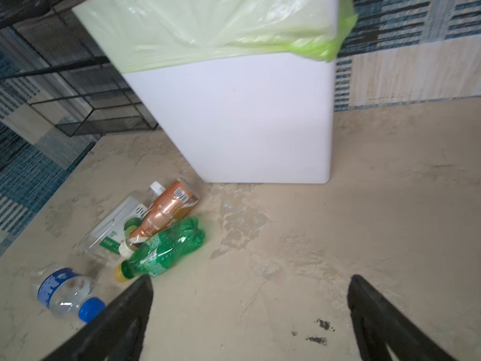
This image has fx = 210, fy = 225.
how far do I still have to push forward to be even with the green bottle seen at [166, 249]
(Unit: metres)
approximately 0.191 metres
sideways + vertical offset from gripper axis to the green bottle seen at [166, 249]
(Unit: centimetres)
13.4 centimetres to the left / 17.1 centimetres down
